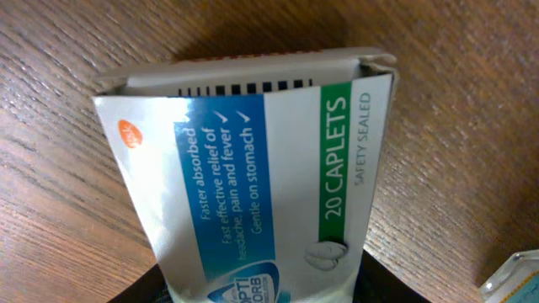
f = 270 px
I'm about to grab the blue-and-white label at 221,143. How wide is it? Approximately 0.016 m.
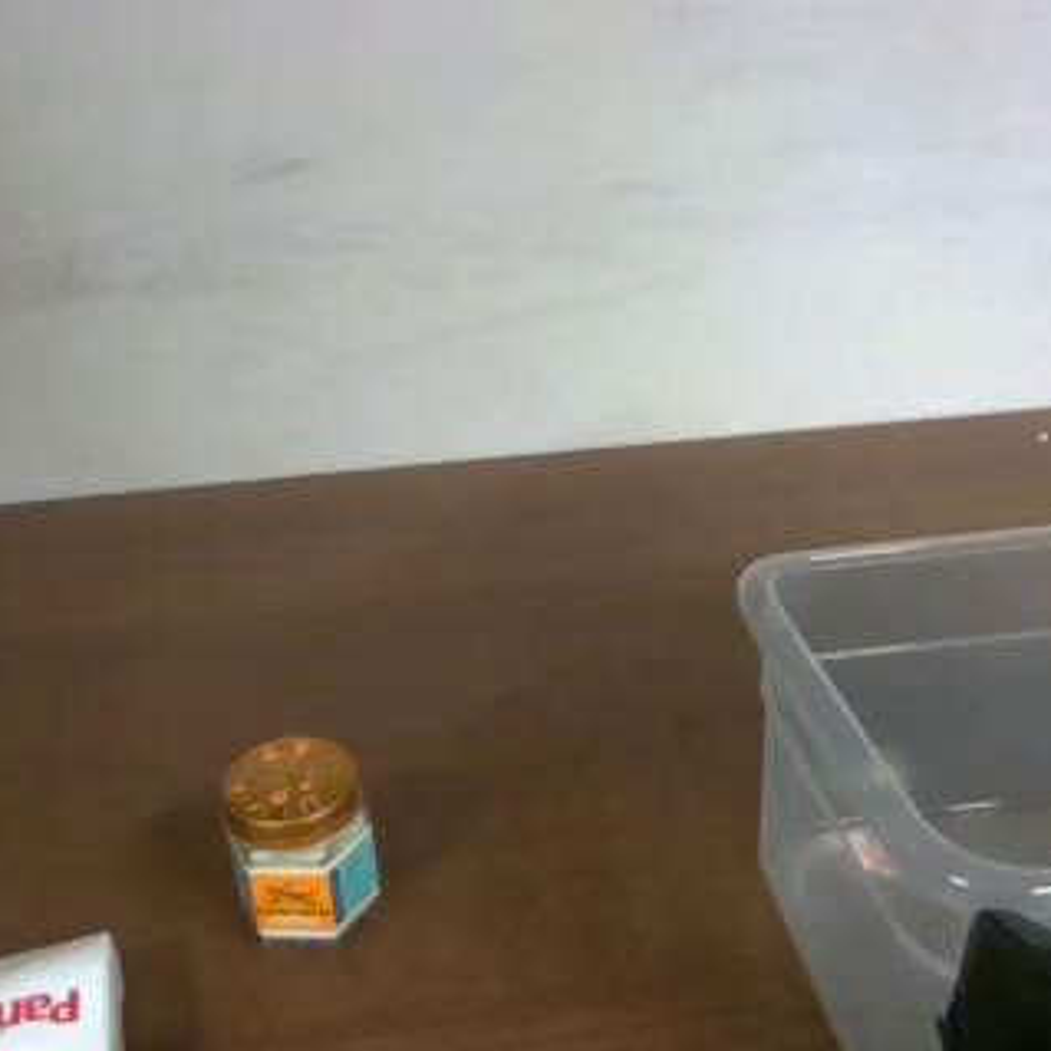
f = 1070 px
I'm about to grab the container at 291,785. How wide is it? Approximately 0.040 m.
